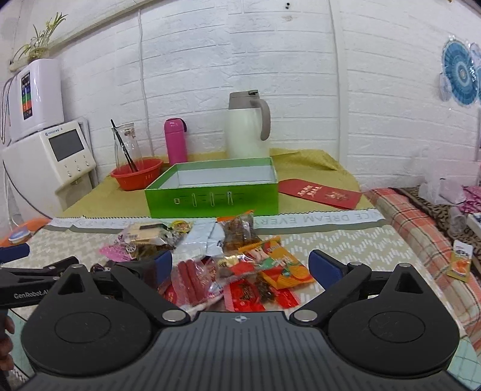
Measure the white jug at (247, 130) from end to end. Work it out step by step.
Physical size ≈ 18.9 cm
Endpoints: (246, 90), (248, 158)
Apparent size = √((248 − 246)² + (158 − 90)²) = 68 px
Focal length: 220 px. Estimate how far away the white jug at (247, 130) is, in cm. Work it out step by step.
Distance = focal length × physical size ÷ apparent size = 220 × 18.9 ÷ 68 = 61.1 cm
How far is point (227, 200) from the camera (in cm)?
43.2
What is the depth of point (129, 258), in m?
0.300
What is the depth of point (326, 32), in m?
0.551
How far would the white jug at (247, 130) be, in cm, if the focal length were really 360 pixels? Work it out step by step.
Distance = focal length × physical size ÷ apparent size = 360 × 18.9 ÷ 68 = 100.1 cm
